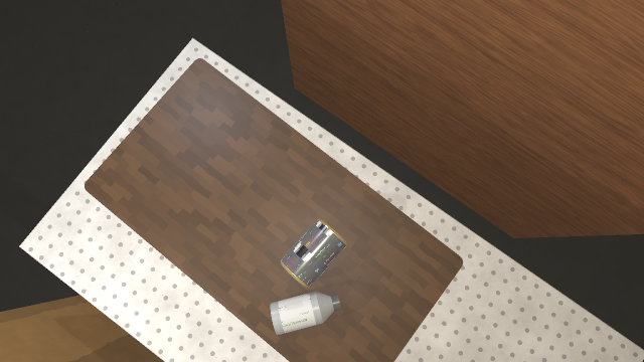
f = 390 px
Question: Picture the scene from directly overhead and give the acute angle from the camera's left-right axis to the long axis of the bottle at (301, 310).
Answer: 14°

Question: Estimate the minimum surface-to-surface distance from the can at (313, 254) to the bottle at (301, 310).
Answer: 1 cm

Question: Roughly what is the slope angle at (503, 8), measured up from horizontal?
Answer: 90°

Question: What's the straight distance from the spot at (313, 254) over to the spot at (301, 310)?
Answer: 10 cm

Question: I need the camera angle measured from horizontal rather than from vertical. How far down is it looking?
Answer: 81°

